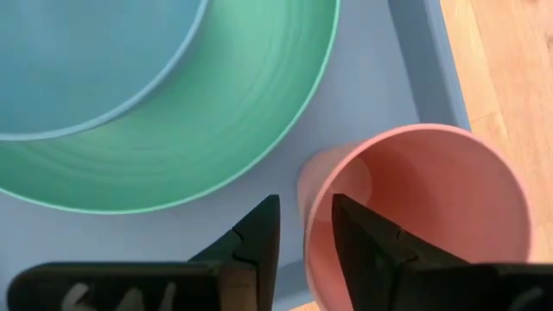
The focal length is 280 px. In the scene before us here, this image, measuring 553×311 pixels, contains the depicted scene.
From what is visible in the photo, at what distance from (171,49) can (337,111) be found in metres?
0.117

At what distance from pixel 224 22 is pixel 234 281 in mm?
178

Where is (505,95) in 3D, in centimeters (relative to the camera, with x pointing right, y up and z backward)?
(16.9, 4.5, -20.5)

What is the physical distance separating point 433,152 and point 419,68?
0.095 meters

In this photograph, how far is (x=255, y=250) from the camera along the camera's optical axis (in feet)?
0.205

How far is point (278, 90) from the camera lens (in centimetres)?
17.4

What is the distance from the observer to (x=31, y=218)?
18.4 centimetres

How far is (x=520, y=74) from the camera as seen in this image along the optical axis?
0.205 metres

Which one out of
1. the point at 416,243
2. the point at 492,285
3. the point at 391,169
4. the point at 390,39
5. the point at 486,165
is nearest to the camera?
the point at 492,285

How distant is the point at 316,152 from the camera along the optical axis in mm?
195

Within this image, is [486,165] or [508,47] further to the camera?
[508,47]

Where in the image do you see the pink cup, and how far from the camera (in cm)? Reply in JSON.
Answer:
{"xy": [432, 199], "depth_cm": 12.9}

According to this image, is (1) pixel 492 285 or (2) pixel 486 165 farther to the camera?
(2) pixel 486 165

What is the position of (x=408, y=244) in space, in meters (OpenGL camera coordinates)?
(0.031, -0.021, -0.065)

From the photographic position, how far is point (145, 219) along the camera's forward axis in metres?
0.191

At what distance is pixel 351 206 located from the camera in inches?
3.57

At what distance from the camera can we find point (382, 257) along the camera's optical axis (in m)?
0.064
